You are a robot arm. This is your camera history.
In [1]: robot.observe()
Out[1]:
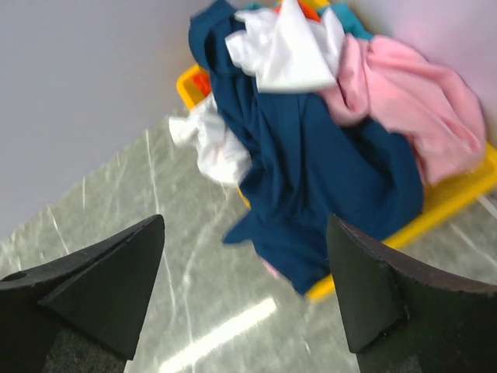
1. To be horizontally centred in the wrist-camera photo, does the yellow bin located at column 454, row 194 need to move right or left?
left
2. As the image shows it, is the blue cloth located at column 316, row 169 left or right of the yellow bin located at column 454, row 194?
left
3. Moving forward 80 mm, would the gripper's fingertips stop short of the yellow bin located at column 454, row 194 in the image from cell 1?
Yes
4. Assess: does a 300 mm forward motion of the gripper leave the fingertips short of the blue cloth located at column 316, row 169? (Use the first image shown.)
No
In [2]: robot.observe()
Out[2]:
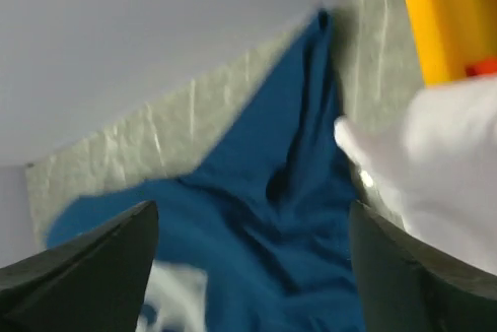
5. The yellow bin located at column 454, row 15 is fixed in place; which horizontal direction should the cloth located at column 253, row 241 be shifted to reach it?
right
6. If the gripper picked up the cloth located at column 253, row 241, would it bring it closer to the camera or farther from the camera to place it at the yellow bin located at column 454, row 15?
closer
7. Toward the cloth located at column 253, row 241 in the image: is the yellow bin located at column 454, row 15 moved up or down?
down
